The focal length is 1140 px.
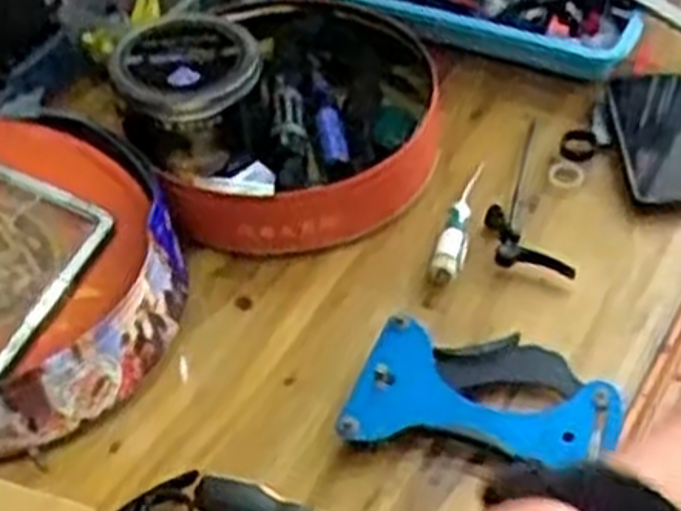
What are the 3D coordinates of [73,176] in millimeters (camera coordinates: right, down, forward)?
(-208, -60, 932)

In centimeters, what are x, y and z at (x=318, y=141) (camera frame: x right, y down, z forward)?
(-1.8, -9.9, 103.0)

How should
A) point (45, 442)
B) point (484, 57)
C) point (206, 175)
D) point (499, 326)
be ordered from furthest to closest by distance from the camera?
point (484, 57)
point (206, 175)
point (499, 326)
point (45, 442)

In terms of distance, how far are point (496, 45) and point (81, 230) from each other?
1.495 ft

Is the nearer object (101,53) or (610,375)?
(610,375)

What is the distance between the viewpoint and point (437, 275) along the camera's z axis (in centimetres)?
92.7

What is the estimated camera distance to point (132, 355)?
33.68 inches

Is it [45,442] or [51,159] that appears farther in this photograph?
[51,159]

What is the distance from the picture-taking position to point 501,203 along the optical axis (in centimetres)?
97.5

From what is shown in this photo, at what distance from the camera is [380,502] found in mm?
798

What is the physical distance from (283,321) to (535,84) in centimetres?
37.7

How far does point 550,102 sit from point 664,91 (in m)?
0.107

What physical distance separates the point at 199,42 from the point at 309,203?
0.175 metres

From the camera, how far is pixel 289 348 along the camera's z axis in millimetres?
909

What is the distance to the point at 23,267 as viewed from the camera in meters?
0.884

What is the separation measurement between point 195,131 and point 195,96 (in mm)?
48

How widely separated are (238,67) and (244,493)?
37.0 centimetres

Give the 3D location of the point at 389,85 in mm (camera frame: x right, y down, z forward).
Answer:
(48, -158, 1099)

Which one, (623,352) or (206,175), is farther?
(206,175)

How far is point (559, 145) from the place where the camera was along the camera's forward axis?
1.054 m

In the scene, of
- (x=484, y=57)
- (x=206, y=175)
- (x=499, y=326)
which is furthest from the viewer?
(x=484, y=57)

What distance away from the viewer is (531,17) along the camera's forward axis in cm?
115.3

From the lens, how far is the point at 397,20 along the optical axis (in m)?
1.133
